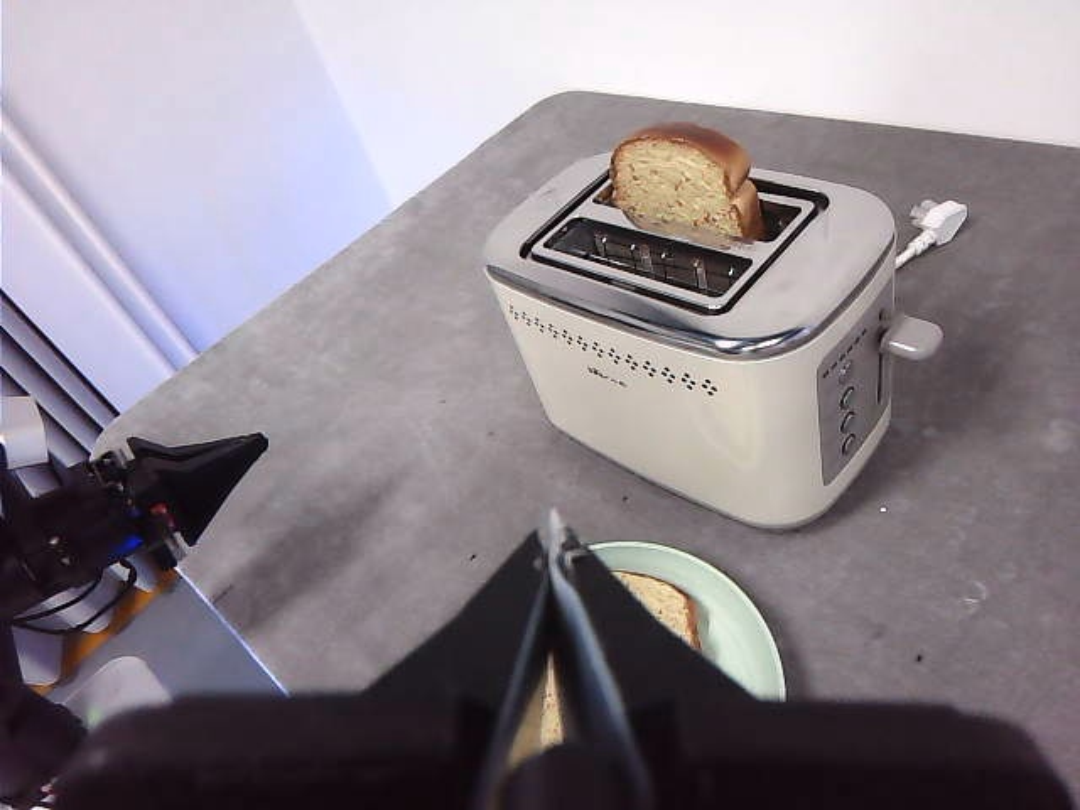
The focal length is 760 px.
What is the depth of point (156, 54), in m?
1.243
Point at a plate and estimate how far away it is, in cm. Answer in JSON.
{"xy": [734, 616], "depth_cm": 47.5}
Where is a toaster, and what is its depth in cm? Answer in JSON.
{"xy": [694, 372], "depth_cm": 41.6}
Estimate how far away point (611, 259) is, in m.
0.490
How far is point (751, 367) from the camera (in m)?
0.392
